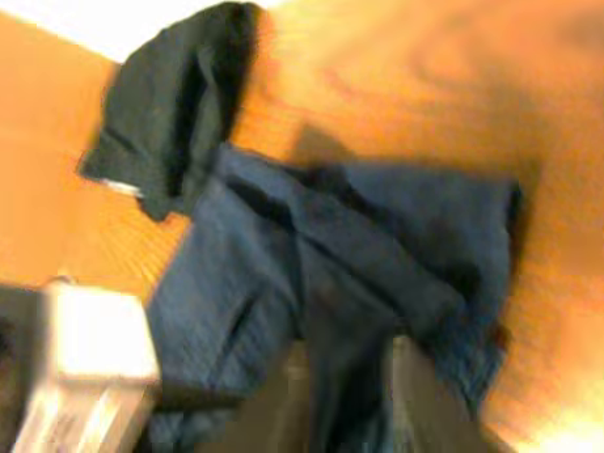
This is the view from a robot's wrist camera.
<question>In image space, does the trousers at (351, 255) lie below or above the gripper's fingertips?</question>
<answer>In the picture, the trousers at (351, 255) is above the gripper's fingertips.</answer>
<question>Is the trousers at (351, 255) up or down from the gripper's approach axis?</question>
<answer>It's down in the gripper's frame.</answer>
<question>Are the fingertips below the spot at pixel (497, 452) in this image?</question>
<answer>No.</answer>
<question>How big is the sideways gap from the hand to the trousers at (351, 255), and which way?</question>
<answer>About 0.2 cm to the right, I think.</answer>
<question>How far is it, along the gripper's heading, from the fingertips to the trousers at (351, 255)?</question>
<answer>13.1 cm.</answer>
